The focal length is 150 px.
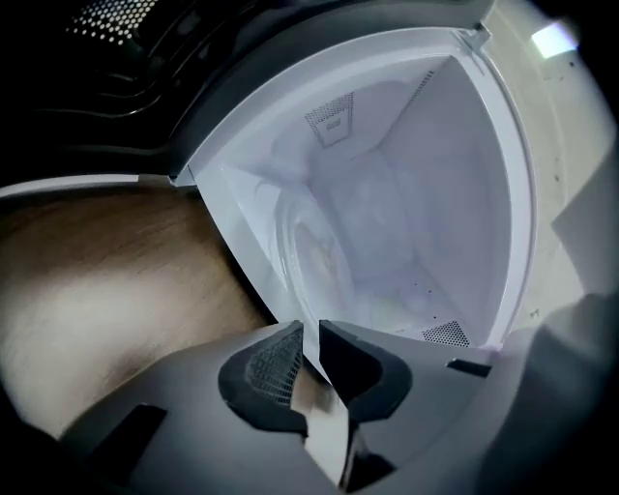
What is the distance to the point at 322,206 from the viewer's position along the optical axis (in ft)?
1.092

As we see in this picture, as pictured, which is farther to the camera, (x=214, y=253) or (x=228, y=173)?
(x=214, y=253)

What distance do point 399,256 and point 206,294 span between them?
1.236 ft

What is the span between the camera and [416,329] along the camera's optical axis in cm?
17.8

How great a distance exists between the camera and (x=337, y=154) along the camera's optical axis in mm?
251

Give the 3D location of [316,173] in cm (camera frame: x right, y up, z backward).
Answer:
(1.6, 16.2, -28.7)

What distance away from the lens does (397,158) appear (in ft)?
0.753

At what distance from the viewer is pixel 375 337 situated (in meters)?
0.074

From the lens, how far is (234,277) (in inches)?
5.02

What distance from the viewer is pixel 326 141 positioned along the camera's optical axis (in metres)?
0.202

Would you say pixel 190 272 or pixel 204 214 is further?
pixel 204 214

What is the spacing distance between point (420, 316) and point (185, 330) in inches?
11.55

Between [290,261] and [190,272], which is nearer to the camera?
[190,272]

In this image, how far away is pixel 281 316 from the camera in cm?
12.5

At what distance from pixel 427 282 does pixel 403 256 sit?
9.3 centimetres

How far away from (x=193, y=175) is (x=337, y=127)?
18.5 cm

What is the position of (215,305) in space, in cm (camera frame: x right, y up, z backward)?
(-7.5, -4.4, -10.1)
